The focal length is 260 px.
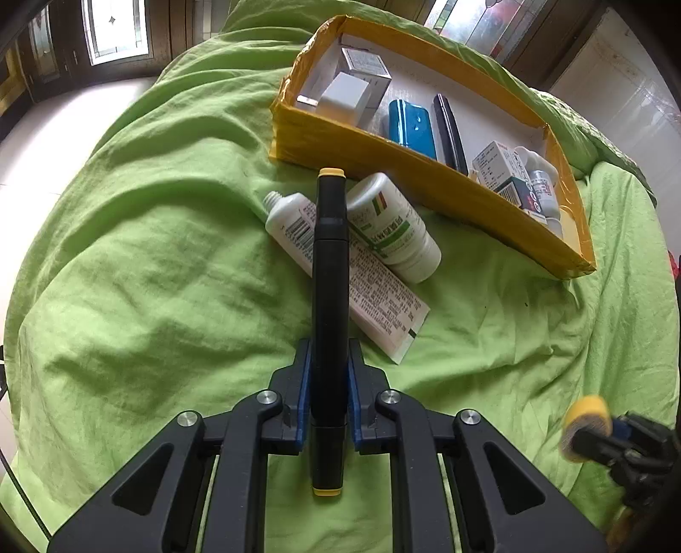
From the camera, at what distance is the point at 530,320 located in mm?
157

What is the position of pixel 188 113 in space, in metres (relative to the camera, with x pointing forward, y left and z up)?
(0.126, 0.089, 0.107)

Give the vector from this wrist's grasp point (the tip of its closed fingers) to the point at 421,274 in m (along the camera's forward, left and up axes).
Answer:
(0.002, -0.050, 0.037)

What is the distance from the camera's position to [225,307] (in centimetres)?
10.7

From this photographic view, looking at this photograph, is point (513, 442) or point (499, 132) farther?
point (499, 132)

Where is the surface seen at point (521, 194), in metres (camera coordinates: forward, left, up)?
(0.146, -0.142, 0.063)

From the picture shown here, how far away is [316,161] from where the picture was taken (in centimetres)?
14.0

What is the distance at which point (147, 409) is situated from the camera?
0.079m

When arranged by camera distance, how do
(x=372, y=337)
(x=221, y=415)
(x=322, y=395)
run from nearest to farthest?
(x=221, y=415), (x=322, y=395), (x=372, y=337)

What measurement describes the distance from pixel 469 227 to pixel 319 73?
0.176 m

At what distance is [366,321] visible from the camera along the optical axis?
120 mm

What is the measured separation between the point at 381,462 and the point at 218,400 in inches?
3.12

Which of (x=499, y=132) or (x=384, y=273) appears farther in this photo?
(x=499, y=132)

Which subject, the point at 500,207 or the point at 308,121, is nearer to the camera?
the point at 308,121

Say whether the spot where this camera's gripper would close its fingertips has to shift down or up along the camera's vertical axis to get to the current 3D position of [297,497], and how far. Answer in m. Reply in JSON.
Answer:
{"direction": "down", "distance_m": 0.060}

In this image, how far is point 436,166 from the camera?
12.3cm

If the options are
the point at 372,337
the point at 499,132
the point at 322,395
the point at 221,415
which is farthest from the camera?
the point at 499,132

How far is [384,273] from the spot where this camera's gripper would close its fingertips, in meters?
0.048

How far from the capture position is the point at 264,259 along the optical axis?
0.119 meters

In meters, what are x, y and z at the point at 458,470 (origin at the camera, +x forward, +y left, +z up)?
(0.054, -0.038, -0.055)

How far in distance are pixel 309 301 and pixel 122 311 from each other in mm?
84

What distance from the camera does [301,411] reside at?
0.075 m

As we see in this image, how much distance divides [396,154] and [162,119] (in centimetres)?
15.1

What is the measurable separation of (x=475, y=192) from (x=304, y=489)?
179mm

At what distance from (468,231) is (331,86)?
12.9 cm

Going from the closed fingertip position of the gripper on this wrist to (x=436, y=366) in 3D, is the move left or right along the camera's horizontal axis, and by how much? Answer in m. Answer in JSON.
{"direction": "right", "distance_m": 0.058}

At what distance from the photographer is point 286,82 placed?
11.8cm
